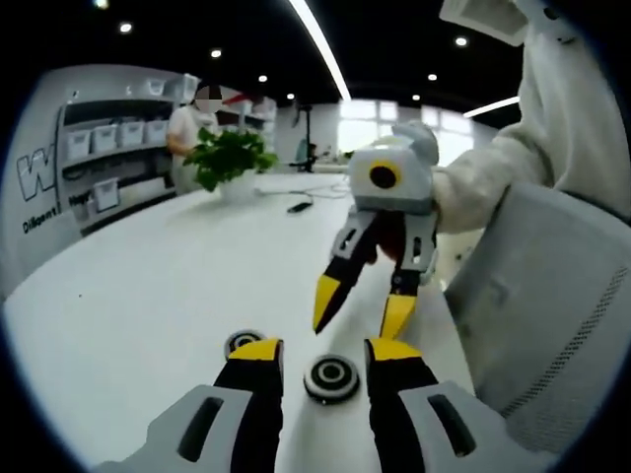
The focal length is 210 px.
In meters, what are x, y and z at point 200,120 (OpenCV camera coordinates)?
(-0.883, -0.891, 1.161)

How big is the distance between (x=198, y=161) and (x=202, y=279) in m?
0.530

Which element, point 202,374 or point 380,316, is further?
point 380,316

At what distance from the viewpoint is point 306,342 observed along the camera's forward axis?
0.189 meters

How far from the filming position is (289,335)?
0.647 ft

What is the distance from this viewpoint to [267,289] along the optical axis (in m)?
0.269

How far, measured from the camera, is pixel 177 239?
0.421 m

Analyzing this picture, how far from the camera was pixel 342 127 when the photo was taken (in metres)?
4.593

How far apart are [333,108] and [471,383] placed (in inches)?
220.02

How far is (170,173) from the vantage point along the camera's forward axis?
215.5cm

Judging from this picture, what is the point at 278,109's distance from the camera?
14.805ft

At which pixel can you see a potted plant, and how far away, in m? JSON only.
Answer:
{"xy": [229, 159], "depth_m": 0.631}

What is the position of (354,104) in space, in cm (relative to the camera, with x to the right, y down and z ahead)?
(83.3, -341.4, 436.3)

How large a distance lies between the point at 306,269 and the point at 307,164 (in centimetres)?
193.4

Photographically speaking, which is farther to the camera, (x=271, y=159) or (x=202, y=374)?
(x=271, y=159)

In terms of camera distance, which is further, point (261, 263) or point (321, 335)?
point (261, 263)

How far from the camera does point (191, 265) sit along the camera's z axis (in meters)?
0.318

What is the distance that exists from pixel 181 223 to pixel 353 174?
0.588 m
